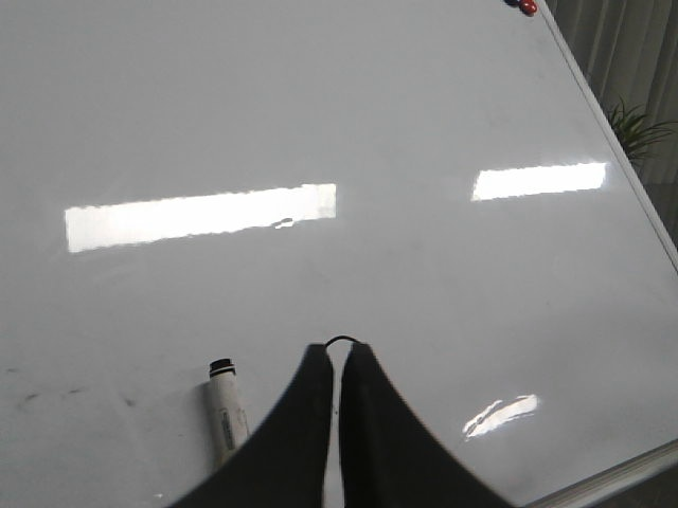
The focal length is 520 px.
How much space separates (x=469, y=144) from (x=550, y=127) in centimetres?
14.3

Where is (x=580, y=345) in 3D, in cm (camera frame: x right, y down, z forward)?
(22.6, 10.6, 49.5)

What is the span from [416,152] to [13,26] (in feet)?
1.137

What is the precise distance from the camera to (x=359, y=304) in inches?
16.09

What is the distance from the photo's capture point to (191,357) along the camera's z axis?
336 millimetres

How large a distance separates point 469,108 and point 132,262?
39.9 centimetres

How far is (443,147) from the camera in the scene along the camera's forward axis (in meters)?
0.534

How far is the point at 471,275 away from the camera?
47.4 centimetres

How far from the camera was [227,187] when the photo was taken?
1.317 feet

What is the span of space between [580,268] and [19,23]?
1.779 ft

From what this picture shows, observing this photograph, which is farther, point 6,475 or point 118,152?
point 118,152

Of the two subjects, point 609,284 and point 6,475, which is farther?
point 609,284

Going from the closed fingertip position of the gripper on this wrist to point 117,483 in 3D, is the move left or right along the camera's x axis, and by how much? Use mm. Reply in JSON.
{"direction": "left", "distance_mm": 122}

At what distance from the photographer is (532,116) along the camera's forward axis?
0.625 m

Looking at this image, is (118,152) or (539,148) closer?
(118,152)

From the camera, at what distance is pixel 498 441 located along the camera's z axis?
41.2 cm

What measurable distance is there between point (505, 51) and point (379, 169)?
0.302m

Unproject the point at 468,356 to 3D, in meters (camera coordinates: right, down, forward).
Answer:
(0.107, 0.102, 0.434)

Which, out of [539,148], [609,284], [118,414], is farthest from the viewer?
[539,148]

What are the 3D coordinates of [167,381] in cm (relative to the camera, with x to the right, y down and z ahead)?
(-10.6, 9.2, 32.4)

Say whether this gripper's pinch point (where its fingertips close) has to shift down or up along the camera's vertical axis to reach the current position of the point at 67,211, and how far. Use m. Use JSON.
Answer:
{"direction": "up", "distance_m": 0.047}

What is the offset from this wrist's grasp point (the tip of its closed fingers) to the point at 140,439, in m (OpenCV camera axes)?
(-0.115, 0.086, 0.188)

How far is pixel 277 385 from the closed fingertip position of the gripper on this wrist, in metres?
0.250

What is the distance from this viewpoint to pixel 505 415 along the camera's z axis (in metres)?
0.425

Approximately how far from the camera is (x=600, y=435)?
459 mm

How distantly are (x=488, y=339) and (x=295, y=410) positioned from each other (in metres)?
0.397

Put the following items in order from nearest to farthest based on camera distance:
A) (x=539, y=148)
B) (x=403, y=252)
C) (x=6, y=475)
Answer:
(x=6, y=475) < (x=403, y=252) < (x=539, y=148)
